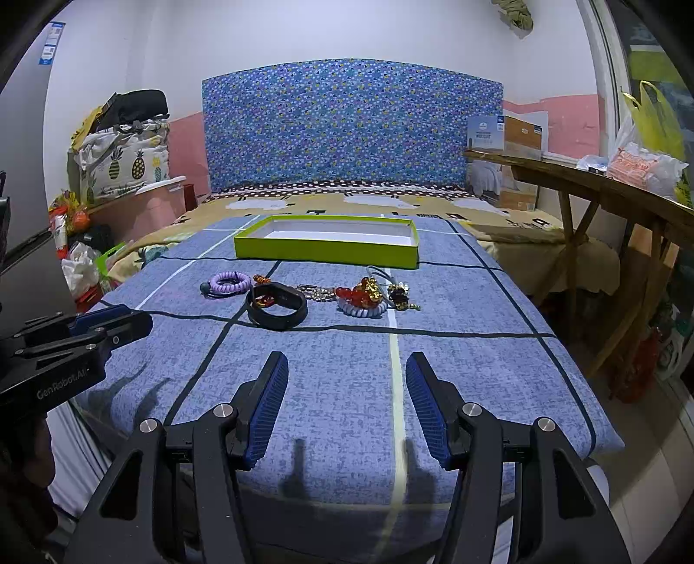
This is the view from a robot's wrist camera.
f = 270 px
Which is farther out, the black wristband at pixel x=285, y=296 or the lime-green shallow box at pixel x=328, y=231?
The lime-green shallow box
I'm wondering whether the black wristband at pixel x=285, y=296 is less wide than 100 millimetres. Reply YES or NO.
YES
